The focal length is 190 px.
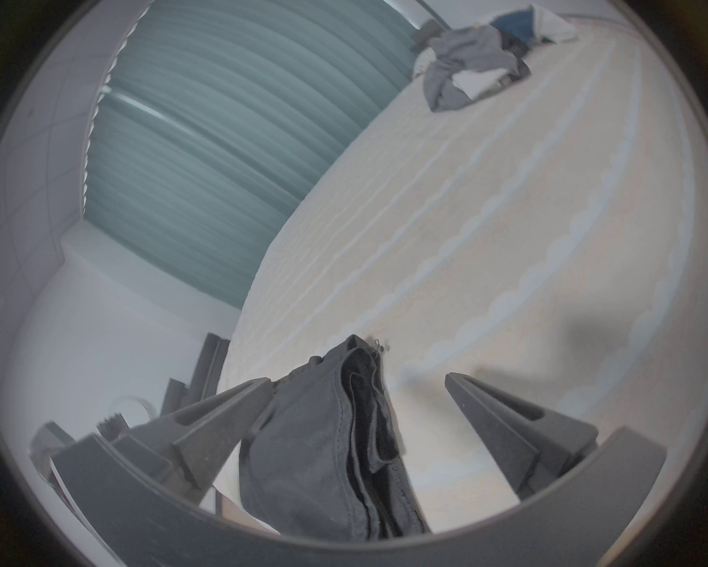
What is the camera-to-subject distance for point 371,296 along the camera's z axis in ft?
0.714

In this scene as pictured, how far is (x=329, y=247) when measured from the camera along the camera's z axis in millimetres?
383

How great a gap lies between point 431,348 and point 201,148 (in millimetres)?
1932

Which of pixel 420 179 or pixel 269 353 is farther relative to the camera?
pixel 269 353

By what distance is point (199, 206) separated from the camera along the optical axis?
4.501 ft

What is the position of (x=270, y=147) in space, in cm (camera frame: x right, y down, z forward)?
(-63.1, -103.8, 118.9)

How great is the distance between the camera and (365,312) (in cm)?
21.2

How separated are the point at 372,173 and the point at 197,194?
1.763m

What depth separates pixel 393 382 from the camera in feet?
0.478

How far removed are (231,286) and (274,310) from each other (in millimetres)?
1978

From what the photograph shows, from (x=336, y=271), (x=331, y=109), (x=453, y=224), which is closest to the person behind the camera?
(x=453, y=224)

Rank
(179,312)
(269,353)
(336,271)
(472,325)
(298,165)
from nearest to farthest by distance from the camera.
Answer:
(472,325), (336,271), (269,353), (298,165), (179,312)

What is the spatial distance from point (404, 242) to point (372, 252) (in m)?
0.052

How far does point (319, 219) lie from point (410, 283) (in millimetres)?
472

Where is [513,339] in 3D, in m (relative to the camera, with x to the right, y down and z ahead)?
(0.100, 0.034, 0.095)

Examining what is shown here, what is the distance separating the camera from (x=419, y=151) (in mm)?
294

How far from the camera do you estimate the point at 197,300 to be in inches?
74.84

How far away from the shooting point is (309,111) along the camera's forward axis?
3.476ft

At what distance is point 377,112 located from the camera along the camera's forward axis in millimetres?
1109

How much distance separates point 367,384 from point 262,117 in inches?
67.03

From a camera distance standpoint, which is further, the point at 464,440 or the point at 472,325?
the point at 472,325

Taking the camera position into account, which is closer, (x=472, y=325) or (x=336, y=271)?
(x=472, y=325)

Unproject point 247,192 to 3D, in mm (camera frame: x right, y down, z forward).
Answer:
(-899, -771, 1395)
